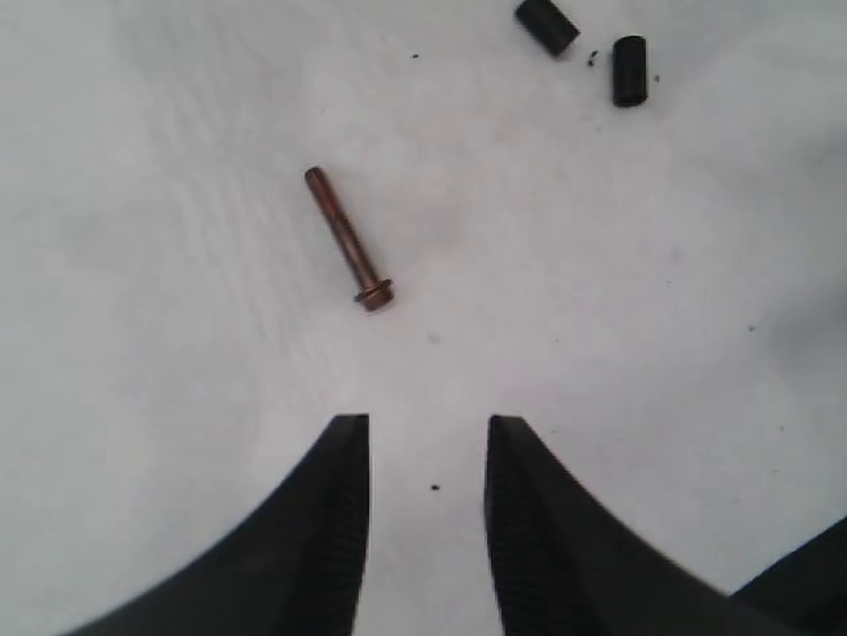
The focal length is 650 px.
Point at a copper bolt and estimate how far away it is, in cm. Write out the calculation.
Location: (375, 294)
Endpoints: (304, 178), (381, 305)
Size in the image = √((381 - 304)² + (305 - 178)²) = 149 px
Real size ≈ 7.0 cm
Depth = focal length · real size / size in the image = 650 · 7.0 / 149 = 30.5 cm
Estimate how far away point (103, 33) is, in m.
0.297
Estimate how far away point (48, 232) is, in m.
0.280
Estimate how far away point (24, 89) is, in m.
0.286
